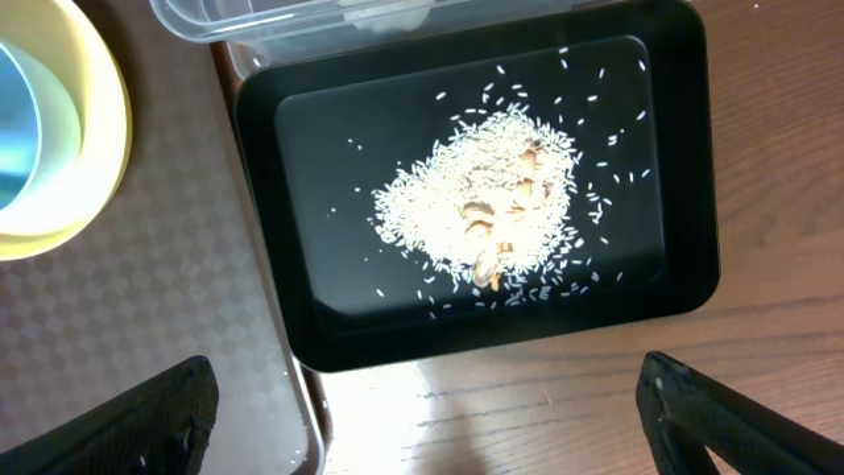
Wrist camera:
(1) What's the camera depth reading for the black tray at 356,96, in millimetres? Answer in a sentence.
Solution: The picture puts the black tray at 356,96 at a depth of 281 mm.
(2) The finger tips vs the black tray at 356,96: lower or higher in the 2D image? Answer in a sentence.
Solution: In the 2D image, the finger tips appear lower than the black tray at 356,96.
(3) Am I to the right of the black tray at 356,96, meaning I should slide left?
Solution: yes
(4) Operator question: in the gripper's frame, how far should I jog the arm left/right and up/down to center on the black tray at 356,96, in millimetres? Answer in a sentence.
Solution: Aligning the claw with the black tray at 356,96 in gripper coordinates takes 42 mm to the left and 37 mm up.
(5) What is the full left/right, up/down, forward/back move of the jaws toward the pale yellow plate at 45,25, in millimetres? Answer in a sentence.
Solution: Along the gripper's own axes, the pale yellow plate at 45,25 is offset from the fingertips by 234 mm to the left, 80 mm up and 222 mm forward.
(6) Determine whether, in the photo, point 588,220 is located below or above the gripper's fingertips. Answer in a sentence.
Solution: In the photo, point 588,220 is above the gripper's fingertips.
